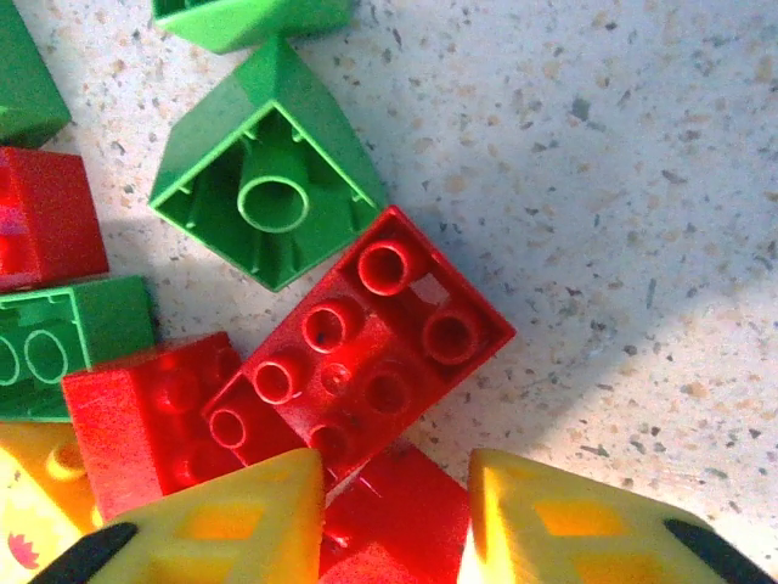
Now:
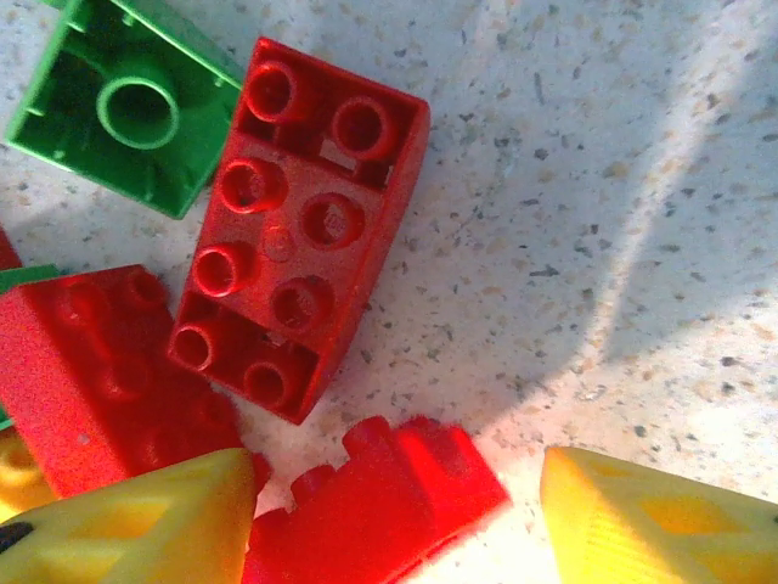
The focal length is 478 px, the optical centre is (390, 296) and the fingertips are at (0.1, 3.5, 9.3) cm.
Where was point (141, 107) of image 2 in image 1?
[275, 194]
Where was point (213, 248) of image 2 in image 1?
[277, 363]
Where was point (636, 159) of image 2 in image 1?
[717, 387]
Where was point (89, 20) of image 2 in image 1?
[260, 126]
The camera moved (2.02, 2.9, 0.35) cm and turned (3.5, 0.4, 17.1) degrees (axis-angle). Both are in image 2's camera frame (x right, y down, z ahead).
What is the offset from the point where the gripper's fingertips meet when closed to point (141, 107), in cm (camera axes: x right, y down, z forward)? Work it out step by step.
Match in image 1: (275, 194)
Lens distortion: small
Without the rotation = (275, 194) rotated by (-3.5, -0.4, -17.1) degrees = (252, 262)
Parallax in y = 262 - 107 = 155 px
Pixels from centre = 262 - 296 = -34 px
Depth = (focal length * move down - pixels from centre * move ahead) / parallax = (478 * 2.9 - (-34) * 0.35) / 155 = (1386.2 - (-11.9)) / 155 = 1398.1 / 155 = 9.0 cm
Right of the camera = (x - centre x) * depth / focal length = (141 - 390) * 9.0 / 478 = -4.7 cm
Down from the camera = (y - centre y) * depth / focal length = (107 - 296) * 9.0 / 478 = -3.6 cm
Offset = (right, down, depth) - fingertips = (-4.7, -3.6, 9.0) - (0.1, 3.5, 9.3) = (-4.8, -7.1, -0.3) cm
Between the fingers? no
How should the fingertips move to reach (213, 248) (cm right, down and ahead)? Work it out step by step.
Match in image 1: (277, 363)
Lens distortion: small
Without the rotation = (277, 363) rotated by (-3.5, -0.4, -17.1) degrees = (302, 424)
Parallax in y = 424 - 248 = 176 px
Pixels from centre = 424 - 296 = 128 px
Depth = (focal length * move down - pixels from centre * move ahead) / parallax = (478 * 2.9 - 128 * 0.35) / 176 = (1386.2 - 44.8) / 176 = 1341.4 / 176 = 7.6 cm
Right of the camera = (x - centre x) * depth / focal length = (213 - 390) * 7.6 / 478 = -2.8 cm
Down from the camera = (y - centre y) * depth / focal length = (248 - 296) * 7.6 / 478 = -0.8 cm
Offset = (right, down, depth) - fingertips = (-2.8, -0.8, 7.6) - (0.1, 3.5, 9.3) = (-2.9, -4.3, -1.7) cm
Between the fingers? no
